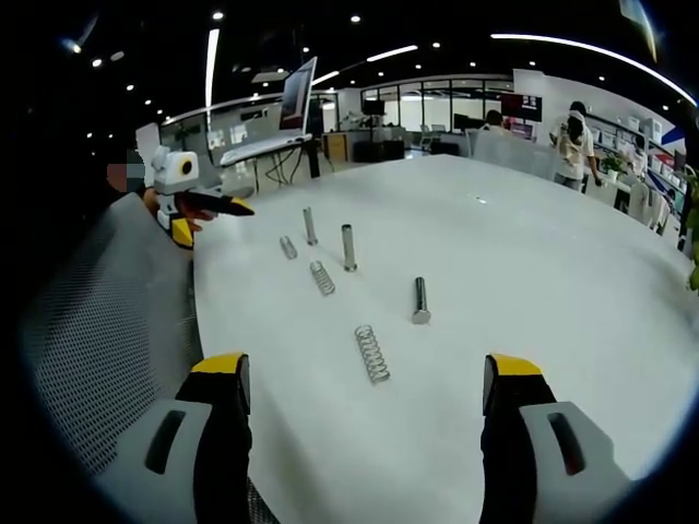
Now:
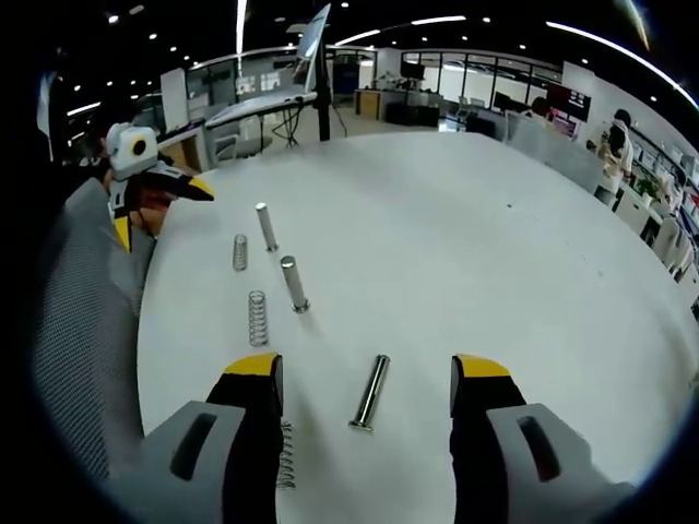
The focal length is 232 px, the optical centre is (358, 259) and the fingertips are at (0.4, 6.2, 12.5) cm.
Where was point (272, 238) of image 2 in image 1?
[313, 233]
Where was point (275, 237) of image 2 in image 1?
[312, 236]
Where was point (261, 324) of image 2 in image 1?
[327, 281]
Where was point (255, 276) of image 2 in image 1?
[307, 259]
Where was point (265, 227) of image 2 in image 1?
[308, 224]
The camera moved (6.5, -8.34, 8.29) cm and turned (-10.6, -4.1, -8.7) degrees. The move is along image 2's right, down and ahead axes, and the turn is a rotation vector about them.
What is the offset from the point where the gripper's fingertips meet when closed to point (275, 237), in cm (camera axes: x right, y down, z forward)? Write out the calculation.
Same point in image 1: (312, 236)
Lens distortion: small
With the camera's turn undone = (312, 236) rotated by (10.6, 4.1, 8.7) degrees = (335, 186)
Parallax in x = 335 - 275 = 60 px
Pixels from centre = 335 - 358 = -23 px
Depth = (focal length * move right - pixels from centre * move ahead) / parallax = (232 * 6.5 - (-23) * 8.29) / 60 = (1508 - (-190.67)) / 60 = 1698.67 / 60 = 28.3 cm
Right of the camera ~ -10.6 cm
Down from the camera ~ -2.8 cm
Offset = (right, down, depth) - fingertips = (-10.6, -2.8, 28.3) - (0.4, 6.2, 12.5) = (-11.0, -9.0, 15.8) cm
Would closing now pinch that exact spot? no
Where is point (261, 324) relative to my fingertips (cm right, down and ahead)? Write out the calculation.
Same point in image 1: (327, 281)
Lens distortion: small
With the camera's turn undone = (327, 281) rotated by (10.6, 4.1, 8.7) degrees = (344, 234)
Parallax in y = 234 - 324 = -90 px
Pixels from centre = 234 - 259 = -25 px
Depth = (focal length * move down - pixels from centre * move ahead) / parallax = (232 * (-8.34) - (-25) * 8.29) / (-90) = (-1934.88 - (-207.25)) / (-90) = -1727.63 / (-90) = 19.2 cm
Right of the camera ~ -8.7 cm
Down from the camera ~ 5.9 cm
Offset = (right, down, depth) - fingertips = (-8.7, 5.9, 19.2) - (0.4, 6.2, 12.5) = (-9.1, -0.3, 6.7) cm
Would closing now pinch that exact spot? no
